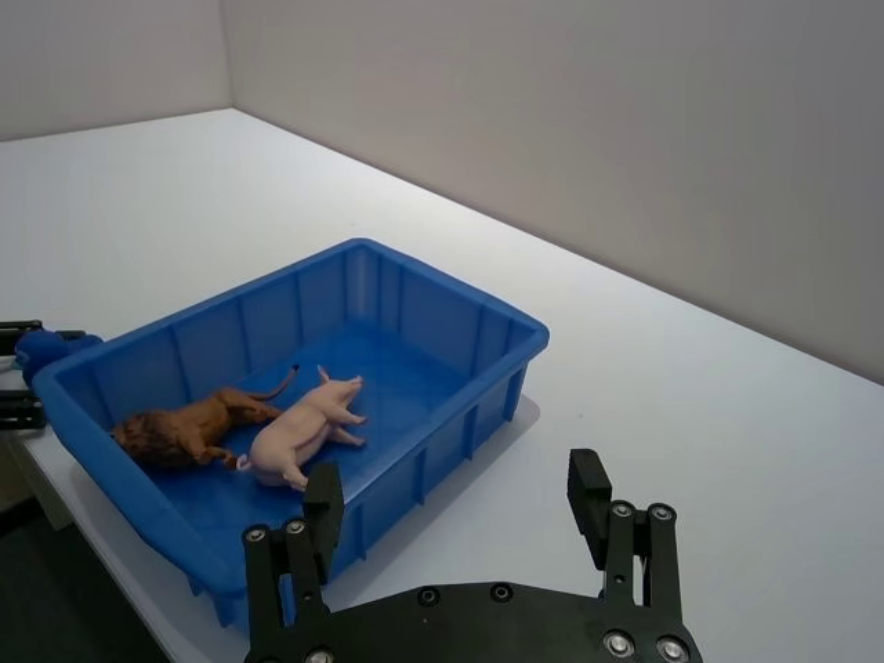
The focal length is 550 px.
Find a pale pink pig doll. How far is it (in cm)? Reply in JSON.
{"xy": [283, 445], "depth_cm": 31.3}
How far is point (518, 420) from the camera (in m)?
0.387
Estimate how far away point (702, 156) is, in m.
0.484
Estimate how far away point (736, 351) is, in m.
0.475
